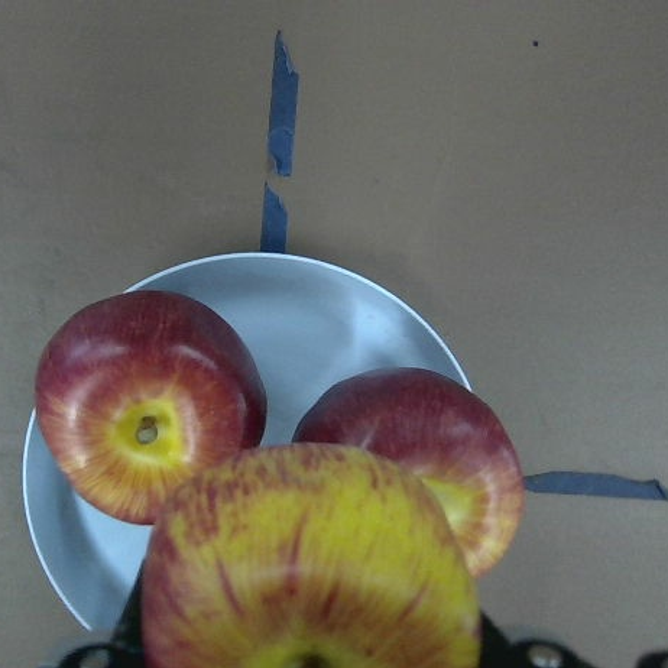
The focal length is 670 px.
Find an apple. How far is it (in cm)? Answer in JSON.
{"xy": [148, 386], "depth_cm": 20.3}
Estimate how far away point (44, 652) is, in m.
0.296
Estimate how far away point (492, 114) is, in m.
0.255
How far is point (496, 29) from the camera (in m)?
0.249
